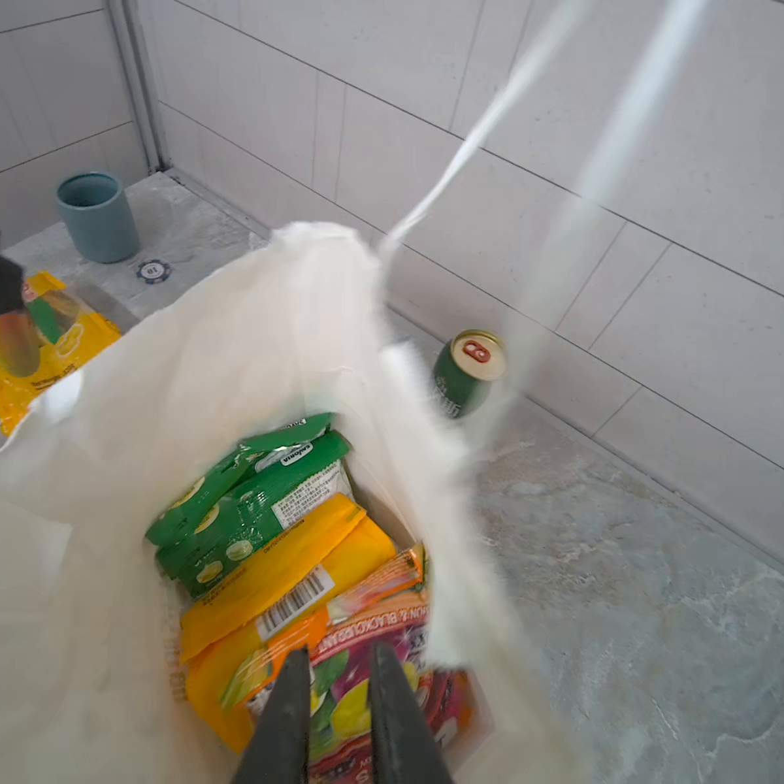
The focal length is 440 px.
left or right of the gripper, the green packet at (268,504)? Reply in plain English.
Measured against the claw, the green packet at (268,504) lies left.
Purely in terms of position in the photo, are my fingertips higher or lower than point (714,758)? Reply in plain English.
The fingertips are higher in the photo.
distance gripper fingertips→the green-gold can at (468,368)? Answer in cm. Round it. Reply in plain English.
The green-gold can at (468,368) sits 31 centimeters from the gripper's fingertips.
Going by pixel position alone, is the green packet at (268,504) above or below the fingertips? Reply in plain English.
The green packet at (268,504) appears above the fingertips in the image.
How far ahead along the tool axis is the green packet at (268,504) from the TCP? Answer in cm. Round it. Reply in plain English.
The fingertips would draw even with the green packet at (268,504) after a forward move of 17 centimeters.
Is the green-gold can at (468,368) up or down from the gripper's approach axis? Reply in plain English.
To aim directly at the green-gold can at (468,368), the end effector must shift, in its own frame, down.
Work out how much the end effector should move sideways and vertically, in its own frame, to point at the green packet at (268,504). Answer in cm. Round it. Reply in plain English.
Aligning the claw with the green packet at (268,504) in gripper coordinates takes 4 centimeters to the left and 8 centimeters down.
